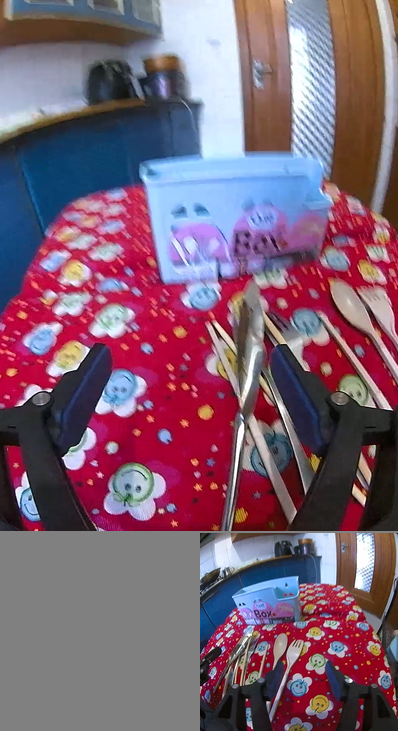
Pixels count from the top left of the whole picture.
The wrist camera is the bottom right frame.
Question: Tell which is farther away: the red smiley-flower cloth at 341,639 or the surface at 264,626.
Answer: surface at 264,626

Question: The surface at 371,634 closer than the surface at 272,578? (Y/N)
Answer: Y

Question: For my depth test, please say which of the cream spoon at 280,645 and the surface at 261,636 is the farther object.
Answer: surface at 261,636

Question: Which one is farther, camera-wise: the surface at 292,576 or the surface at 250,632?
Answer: surface at 292,576

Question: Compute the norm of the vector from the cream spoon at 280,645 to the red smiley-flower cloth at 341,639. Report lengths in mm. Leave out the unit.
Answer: 129

